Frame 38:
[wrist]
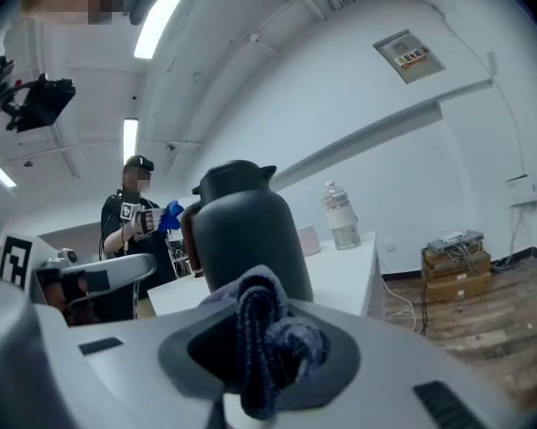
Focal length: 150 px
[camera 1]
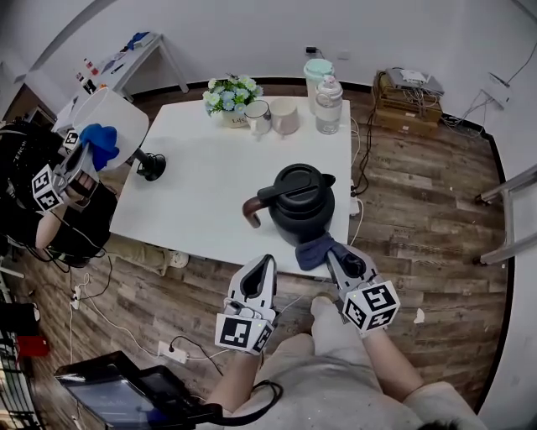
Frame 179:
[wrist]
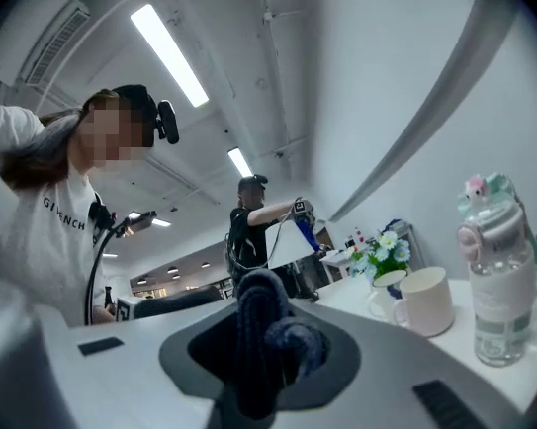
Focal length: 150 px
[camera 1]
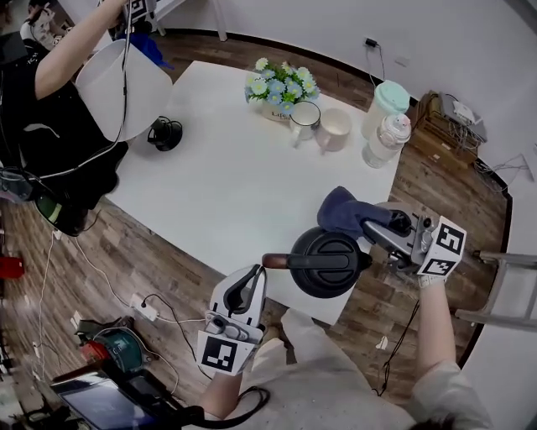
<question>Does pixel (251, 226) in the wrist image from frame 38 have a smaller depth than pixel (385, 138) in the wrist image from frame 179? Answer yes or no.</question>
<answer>yes</answer>
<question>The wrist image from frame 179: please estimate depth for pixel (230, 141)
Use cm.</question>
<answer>295 cm</answer>
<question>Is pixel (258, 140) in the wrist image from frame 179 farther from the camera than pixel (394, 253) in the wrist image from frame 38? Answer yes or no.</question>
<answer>yes</answer>
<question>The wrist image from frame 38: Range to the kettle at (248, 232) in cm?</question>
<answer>14 cm</answer>
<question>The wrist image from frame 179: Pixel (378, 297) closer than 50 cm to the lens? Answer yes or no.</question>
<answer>yes</answer>
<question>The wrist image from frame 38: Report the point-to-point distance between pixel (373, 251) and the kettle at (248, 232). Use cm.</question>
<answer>31 cm</answer>
